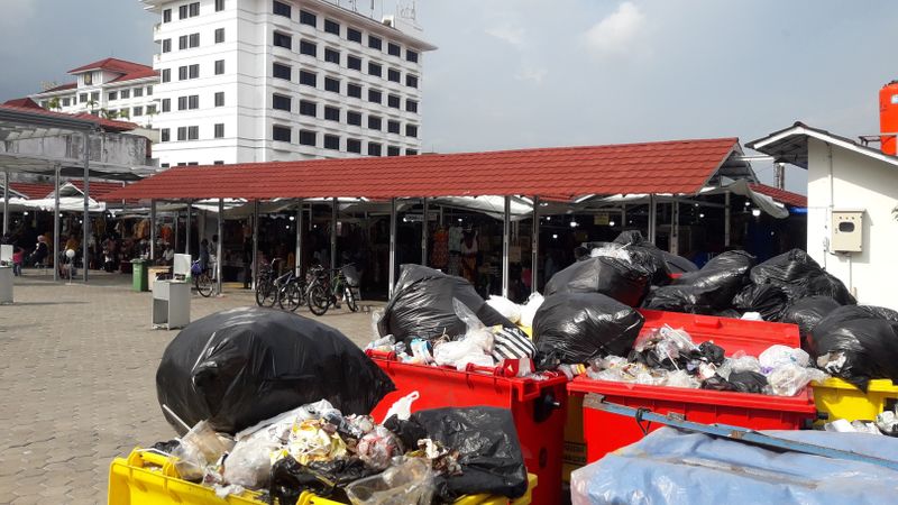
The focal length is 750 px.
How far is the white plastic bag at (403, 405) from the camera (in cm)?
389.6
